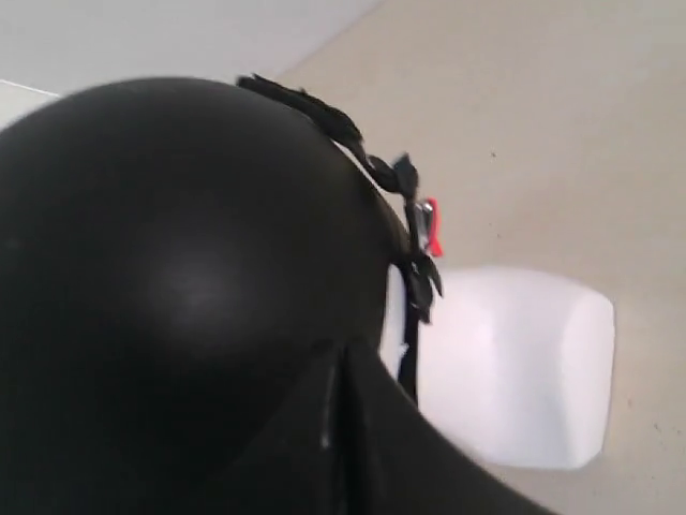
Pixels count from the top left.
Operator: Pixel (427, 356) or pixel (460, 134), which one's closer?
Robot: pixel (427, 356)
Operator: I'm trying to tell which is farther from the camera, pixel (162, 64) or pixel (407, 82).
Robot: pixel (162, 64)
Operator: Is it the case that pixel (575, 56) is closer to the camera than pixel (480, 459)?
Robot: no
